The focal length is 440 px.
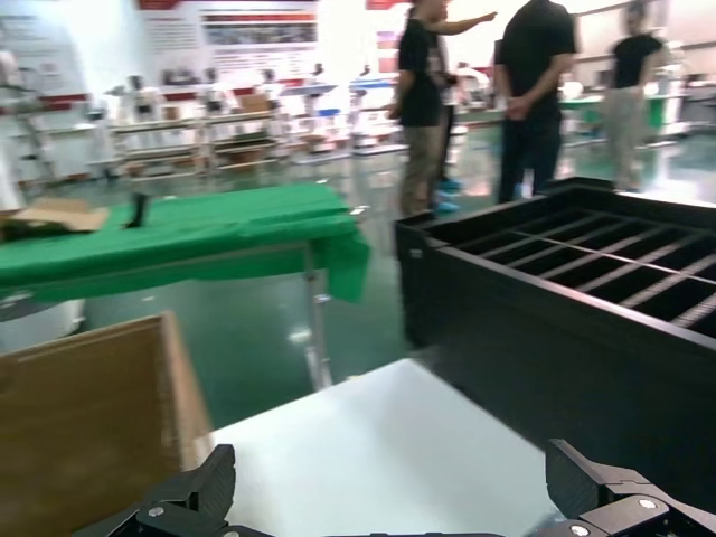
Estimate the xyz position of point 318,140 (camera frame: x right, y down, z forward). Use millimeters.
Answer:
(-578, -1935, 6730)

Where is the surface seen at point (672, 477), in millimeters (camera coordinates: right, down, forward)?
(200, 133, 275)

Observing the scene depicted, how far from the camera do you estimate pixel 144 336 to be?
304 mm

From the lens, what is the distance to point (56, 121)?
17.263 ft

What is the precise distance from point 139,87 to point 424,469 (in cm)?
637.1

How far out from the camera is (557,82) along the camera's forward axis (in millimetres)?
2174

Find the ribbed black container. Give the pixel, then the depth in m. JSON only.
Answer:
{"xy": [559, 303], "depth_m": 0.319}

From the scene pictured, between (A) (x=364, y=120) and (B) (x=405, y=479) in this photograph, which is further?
(A) (x=364, y=120)

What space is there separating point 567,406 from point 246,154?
6512 millimetres

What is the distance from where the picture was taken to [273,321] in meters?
2.170

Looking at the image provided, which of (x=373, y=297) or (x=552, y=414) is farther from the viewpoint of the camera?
(x=373, y=297)

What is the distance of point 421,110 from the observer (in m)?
2.555

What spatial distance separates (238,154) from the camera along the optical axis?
6.320 metres

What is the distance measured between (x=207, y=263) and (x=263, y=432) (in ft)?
2.633

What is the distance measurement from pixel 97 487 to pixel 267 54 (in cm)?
659.8

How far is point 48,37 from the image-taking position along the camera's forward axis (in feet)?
16.326

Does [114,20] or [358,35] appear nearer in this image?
[114,20]

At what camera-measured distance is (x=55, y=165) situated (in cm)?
539.9
